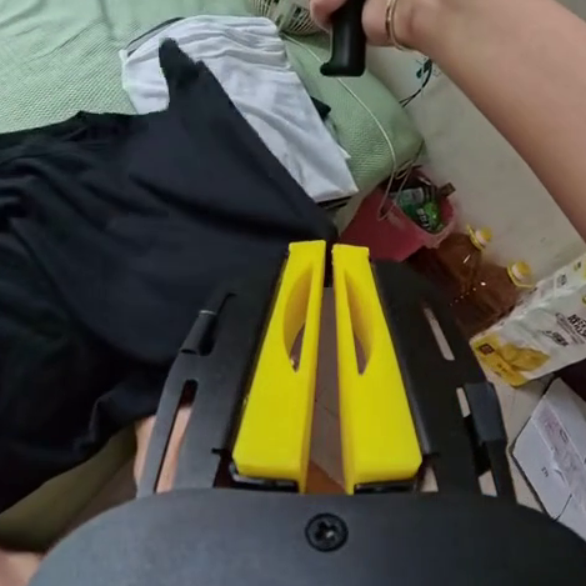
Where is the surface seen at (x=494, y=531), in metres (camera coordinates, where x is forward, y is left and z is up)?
(0.045, -0.032, -0.041)

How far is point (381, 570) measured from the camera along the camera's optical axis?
1.73 inches

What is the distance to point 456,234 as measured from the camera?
4.103ft

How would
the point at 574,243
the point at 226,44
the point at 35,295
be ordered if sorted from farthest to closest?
the point at 574,243 > the point at 226,44 > the point at 35,295

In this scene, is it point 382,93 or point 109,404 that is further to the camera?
point 382,93

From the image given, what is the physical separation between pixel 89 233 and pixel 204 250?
6.32 inches

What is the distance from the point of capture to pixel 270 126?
576mm

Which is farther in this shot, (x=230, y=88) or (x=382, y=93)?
(x=382, y=93)

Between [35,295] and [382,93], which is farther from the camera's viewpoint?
[382,93]

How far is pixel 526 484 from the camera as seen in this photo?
4.080ft

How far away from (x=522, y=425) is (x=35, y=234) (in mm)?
1890

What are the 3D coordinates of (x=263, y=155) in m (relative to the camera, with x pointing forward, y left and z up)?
(0.491, 0.047, 0.201)

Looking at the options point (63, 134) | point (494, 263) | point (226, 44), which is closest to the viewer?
point (63, 134)

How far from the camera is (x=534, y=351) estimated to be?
1259 mm

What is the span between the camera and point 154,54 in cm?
53.5

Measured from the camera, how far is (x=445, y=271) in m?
1.32

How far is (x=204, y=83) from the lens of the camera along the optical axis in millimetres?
502

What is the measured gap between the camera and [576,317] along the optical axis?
3.398ft

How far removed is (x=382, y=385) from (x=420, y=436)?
1.5 cm

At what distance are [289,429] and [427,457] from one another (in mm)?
30

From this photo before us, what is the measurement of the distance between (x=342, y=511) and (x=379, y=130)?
953 millimetres

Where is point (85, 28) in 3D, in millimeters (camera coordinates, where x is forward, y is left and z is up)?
(616, 528, 618)

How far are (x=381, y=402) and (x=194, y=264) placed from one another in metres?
0.43
